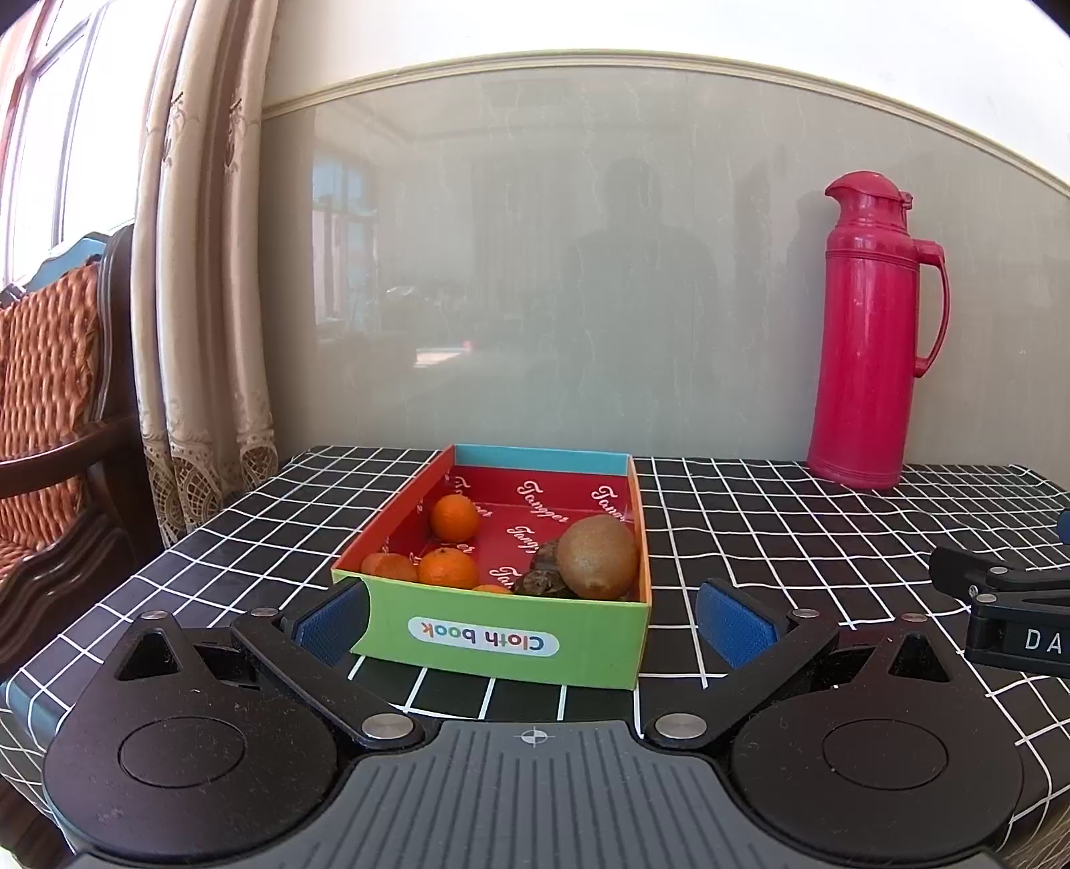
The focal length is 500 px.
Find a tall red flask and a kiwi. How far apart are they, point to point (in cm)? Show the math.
Tall red flask: pixel (871, 363), depth ≈ 47.4 cm
Kiwi: pixel (596, 550), depth ≈ 27.9 cm
Gap across the image ≈ 38.9 cm
Depth gap = 47.4 - 27.9 = 19.5 cm
Total distance = √(gap across the image² + depth gap²) = √(38.9² + 19.5²) = 43.5 cm
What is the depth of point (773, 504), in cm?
47.4
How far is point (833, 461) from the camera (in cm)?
52.8
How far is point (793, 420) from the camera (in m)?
0.613
